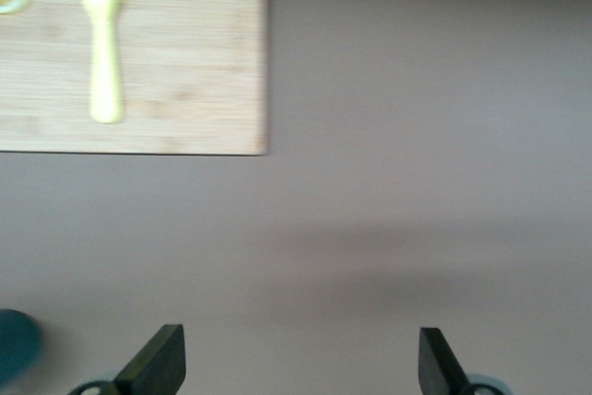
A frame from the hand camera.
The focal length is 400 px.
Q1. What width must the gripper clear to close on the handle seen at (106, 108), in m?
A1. I'd say 0.028 meters.

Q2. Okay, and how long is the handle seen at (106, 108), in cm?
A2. 10.8 centimeters.

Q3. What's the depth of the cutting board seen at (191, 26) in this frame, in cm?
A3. Roughly 43.0 centimeters from the viewpoint.

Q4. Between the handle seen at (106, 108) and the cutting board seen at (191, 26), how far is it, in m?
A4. It comes to 0.127 meters.

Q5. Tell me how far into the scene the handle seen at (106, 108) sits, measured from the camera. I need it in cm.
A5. Close to 42.3 centimeters.

